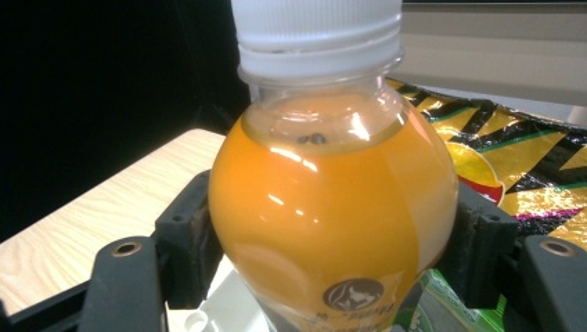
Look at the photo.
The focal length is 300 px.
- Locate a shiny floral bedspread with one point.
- I can't find the shiny floral bedspread in this picture.
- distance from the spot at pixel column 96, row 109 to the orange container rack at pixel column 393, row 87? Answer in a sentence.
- I can't find the orange container rack in this picture.
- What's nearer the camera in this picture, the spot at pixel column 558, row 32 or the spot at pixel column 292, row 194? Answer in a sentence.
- The spot at pixel column 292, row 194 is in front.
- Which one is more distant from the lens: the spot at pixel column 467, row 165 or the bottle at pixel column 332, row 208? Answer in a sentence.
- The spot at pixel column 467, row 165 is the more distant one.
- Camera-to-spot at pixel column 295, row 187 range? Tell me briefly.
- 60 mm or so.
